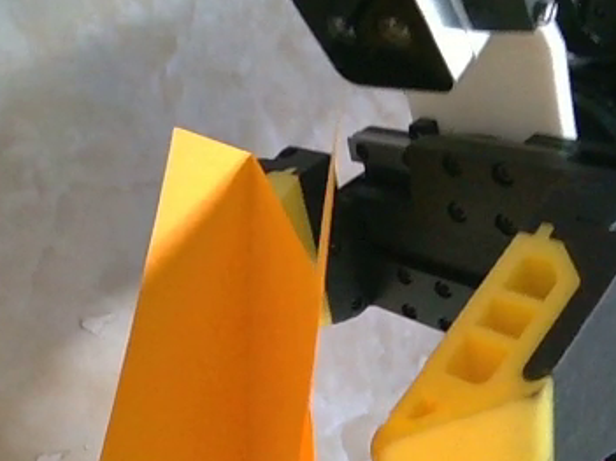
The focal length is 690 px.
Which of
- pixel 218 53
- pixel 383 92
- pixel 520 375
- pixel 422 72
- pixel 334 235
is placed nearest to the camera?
pixel 520 375

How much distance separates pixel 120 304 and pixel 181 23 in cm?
17.5

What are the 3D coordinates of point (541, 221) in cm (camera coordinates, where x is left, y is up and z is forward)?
(-5.4, 0.2, 16.2)

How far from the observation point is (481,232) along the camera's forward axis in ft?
0.656

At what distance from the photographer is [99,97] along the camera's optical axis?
290 millimetres

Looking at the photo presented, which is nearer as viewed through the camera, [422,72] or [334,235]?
[422,72]

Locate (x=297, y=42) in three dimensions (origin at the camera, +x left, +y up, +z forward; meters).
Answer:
(0.007, 0.125, 0.476)

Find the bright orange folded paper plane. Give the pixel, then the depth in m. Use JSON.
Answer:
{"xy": [213, 372], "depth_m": 0.133}

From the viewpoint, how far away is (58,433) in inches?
8.27

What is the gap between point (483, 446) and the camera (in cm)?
13.9

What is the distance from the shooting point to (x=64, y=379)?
220 mm

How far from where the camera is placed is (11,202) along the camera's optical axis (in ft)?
0.759

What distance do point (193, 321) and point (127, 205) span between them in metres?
0.151

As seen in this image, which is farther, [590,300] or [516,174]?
[516,174]

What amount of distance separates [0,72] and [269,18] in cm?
23.4

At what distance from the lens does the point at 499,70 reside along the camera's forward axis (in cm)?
19.0

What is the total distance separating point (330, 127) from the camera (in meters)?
0.468

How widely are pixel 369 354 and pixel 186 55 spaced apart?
19.0cm
